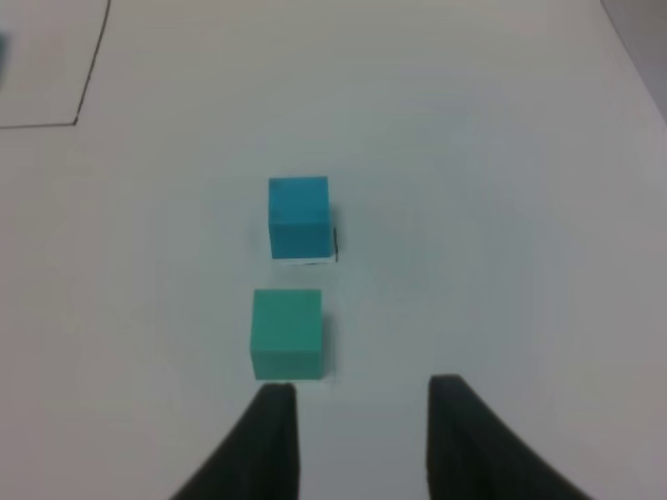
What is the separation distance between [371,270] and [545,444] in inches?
6.04

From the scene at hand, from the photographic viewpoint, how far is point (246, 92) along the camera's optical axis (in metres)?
0.550

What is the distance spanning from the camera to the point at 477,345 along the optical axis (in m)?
0.403

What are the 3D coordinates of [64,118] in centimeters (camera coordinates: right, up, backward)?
(-22.1, 10.8, -52.2)

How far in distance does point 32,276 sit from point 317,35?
1.108 feet

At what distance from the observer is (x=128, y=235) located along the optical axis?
44.9 centimetres

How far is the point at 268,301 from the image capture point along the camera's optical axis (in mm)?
373

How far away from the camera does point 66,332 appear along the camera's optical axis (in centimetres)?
40.1

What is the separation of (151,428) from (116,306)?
90 millimetres

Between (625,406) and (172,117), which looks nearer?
(625,406)

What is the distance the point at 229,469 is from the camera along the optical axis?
0.086 metres

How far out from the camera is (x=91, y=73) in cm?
56.0

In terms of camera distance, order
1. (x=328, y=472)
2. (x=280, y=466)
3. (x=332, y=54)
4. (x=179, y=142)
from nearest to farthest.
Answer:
(x=280, y=466)
(x=328, y=472)
(x=179, y=142)
(x=332, y=54)

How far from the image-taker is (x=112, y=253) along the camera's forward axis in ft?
1.442

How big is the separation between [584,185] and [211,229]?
28.4cm

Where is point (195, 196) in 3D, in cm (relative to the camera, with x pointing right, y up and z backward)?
(-10.5, 4.1, -47.5)

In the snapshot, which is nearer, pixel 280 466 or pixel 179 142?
pixel 280 466

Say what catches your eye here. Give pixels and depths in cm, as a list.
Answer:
- sky-blue cube (299, 216): 41.0 cm
- teal-green cube (287, 333): 36.1 cm
